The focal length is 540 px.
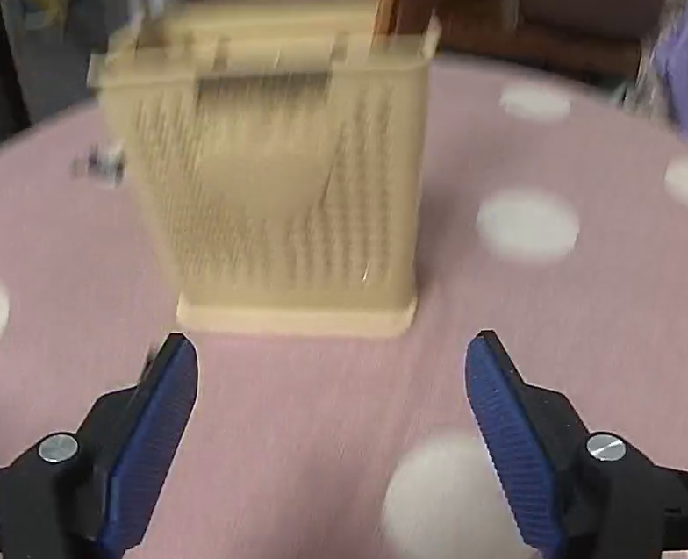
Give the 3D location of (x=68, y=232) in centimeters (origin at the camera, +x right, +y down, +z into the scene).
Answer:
(-20.7, -3.1, 36.9)

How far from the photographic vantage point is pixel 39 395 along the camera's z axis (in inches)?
10.35

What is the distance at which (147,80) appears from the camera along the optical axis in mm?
193

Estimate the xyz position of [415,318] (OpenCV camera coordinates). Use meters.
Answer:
(0.040, 0.022, 0.298)

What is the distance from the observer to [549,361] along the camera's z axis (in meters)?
0.269

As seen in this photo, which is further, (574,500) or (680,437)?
(680,437)

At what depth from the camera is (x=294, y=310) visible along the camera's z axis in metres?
0.288

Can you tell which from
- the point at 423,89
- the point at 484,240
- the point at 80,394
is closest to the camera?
the point at 423,89

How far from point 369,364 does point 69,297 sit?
0.647 ft

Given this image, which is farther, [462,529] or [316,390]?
[316,390]

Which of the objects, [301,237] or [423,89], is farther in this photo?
[301,237]

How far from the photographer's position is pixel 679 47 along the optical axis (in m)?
0.572

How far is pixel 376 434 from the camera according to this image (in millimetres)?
246

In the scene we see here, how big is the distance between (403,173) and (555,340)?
13.3 cm

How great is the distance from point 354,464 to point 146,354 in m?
0.131

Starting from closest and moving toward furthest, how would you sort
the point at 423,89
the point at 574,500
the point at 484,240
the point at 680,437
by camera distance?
the point at 574,500 → the point at 423,89 → the point at 680,437 → the point at 484,240

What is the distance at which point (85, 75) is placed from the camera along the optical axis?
0.917m

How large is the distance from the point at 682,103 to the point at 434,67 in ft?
1.144

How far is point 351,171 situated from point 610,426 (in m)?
0.175

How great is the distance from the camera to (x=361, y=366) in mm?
276

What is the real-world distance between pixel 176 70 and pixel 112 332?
0.171 meters

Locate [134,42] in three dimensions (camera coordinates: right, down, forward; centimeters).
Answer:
(-10.0, -11.0, 22.4)

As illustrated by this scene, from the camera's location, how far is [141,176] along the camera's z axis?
0.230m
